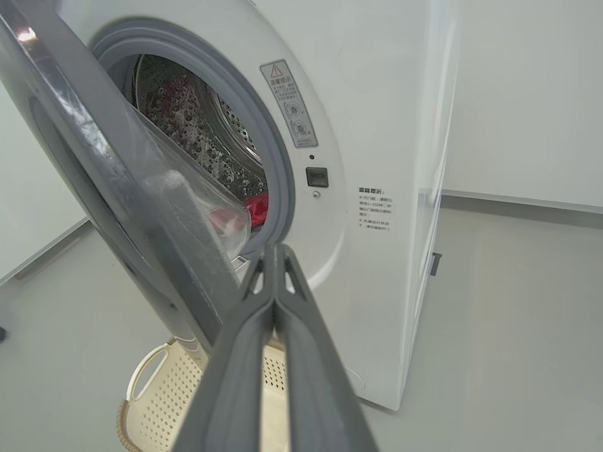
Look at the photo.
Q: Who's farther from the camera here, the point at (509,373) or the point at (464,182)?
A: point at (464,182)
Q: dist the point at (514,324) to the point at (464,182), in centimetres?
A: 36.6
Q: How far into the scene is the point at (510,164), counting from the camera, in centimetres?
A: 77.8
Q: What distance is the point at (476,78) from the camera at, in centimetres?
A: 71.9
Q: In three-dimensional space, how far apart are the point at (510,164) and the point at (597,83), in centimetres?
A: 20.4
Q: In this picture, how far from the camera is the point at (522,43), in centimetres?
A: 64.9
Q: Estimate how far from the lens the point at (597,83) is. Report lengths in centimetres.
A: 62.4
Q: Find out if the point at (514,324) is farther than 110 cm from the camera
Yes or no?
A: no
